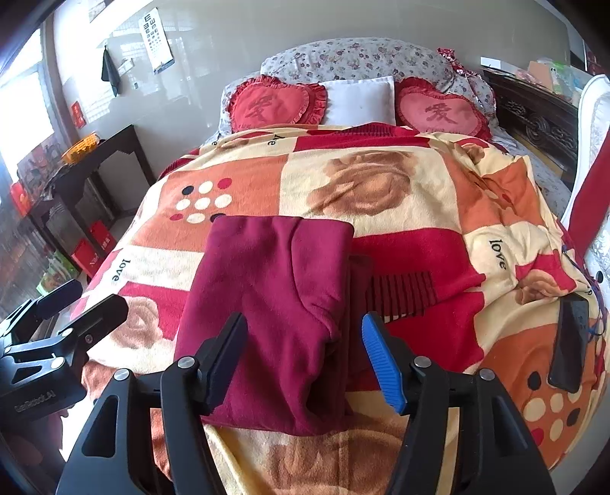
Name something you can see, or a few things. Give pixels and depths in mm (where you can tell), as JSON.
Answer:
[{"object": "folded maroon garment", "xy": [275, 304], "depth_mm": 217}, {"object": "dark phone", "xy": [570, 342]}]

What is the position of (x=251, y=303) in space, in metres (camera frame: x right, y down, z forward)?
(-0.053, 0.046, 0.222)

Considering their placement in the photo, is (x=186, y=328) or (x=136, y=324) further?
(x=136, y=324)

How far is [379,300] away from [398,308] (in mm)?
24

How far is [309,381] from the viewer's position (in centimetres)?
14.8

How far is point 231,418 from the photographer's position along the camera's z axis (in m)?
0.147

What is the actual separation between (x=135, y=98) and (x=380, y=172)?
6.055 ft

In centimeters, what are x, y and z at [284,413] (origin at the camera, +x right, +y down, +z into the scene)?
(-1.5, 11.3, 14.0)

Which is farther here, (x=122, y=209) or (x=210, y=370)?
(x=122, y=209)

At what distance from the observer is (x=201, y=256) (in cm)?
36.1

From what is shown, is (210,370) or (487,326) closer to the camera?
(210,370)

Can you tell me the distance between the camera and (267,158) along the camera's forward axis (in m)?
0.460

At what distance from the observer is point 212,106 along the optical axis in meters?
1.168

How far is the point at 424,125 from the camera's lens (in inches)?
27.47

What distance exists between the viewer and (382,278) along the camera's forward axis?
27.2 centimetres

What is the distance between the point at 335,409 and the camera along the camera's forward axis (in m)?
0.149

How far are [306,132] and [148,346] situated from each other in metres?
0.558

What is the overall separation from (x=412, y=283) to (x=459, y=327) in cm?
8.0
